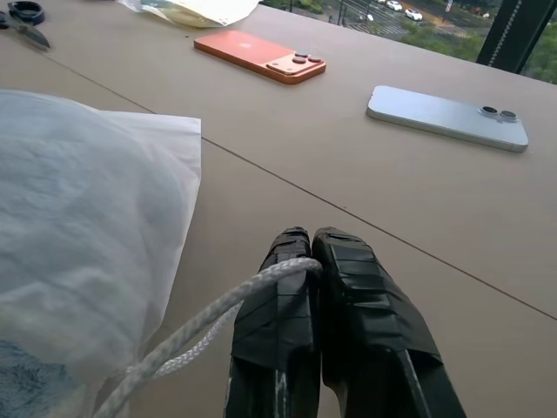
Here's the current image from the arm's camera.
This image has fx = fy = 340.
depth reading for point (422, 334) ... 60 mm
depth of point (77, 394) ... 101 mm
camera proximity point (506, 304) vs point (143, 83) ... point (506, 304)
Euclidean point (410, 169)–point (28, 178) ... 222 mm
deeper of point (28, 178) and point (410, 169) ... point (410, 169)
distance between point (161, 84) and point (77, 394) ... 284 mm
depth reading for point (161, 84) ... 322 mm
